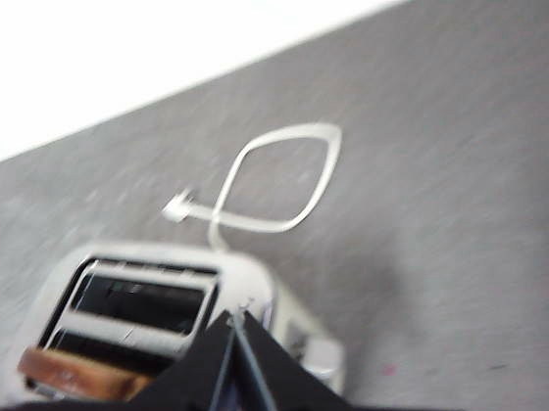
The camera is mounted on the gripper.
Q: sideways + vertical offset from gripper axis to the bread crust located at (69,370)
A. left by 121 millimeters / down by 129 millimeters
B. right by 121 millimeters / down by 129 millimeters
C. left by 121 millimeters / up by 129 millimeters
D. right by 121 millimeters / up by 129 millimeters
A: A. left by 121 millimeters / down by 129 millimeters
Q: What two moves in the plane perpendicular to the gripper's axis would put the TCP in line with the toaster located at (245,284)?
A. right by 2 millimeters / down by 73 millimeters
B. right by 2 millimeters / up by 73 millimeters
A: A. right by 2 millimeters / down by 73 millimeters
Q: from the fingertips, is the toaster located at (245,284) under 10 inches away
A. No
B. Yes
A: B. Yes
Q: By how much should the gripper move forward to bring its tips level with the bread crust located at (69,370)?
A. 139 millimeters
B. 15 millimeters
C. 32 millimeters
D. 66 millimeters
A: A. 139 millimeters
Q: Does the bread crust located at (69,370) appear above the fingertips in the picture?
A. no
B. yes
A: A. no
